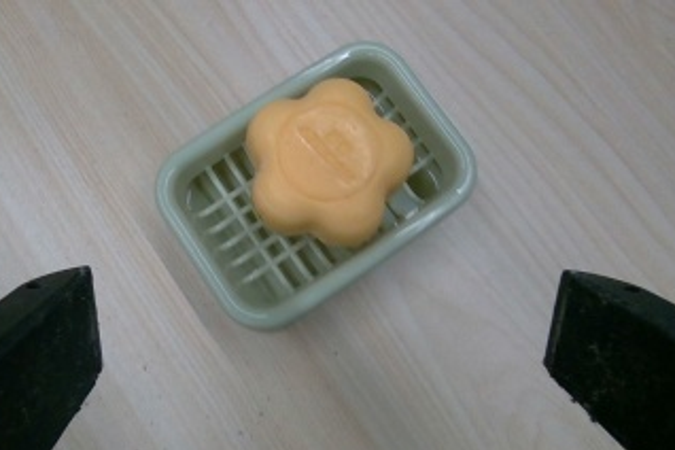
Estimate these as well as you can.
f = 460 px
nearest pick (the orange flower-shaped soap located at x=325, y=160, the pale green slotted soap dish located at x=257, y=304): The orange flower-shaped soap
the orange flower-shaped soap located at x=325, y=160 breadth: 0.063m
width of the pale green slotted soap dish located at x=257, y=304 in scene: 0.119m
